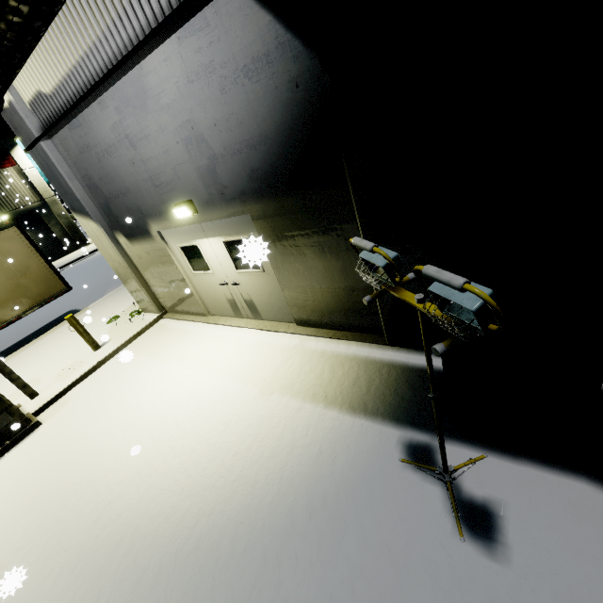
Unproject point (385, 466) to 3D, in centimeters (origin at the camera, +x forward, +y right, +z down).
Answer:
(348, 97, 191)

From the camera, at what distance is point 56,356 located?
29.5 ft

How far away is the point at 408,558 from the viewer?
9.04 ft

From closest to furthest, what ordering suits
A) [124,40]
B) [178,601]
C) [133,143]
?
[178,601] < [124,40] < [133,143]

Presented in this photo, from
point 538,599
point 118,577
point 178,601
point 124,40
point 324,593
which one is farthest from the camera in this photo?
point 124,40

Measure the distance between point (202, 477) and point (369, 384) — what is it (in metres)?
2.69

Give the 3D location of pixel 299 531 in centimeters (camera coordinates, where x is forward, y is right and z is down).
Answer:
(321, -3, 246)

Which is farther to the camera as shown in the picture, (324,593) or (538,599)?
(324,593)

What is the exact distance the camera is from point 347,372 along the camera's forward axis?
488cm

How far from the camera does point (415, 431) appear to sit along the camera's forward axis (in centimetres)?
371

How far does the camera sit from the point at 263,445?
13.9ft

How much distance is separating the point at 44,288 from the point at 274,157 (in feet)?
36.3

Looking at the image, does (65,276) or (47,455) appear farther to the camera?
(65,276)

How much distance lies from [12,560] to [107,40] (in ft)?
24.5

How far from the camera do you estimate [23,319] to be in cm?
1491

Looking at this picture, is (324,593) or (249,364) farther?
(249,364)

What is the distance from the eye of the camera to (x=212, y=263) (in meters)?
6.71

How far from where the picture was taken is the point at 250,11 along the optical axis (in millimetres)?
3371

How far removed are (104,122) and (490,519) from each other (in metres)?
8.16

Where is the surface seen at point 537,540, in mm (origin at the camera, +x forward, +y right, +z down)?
(2572, 2014, 2038)

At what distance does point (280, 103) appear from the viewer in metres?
3.80

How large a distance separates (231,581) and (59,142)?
28.7ft

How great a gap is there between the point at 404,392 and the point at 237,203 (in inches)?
158
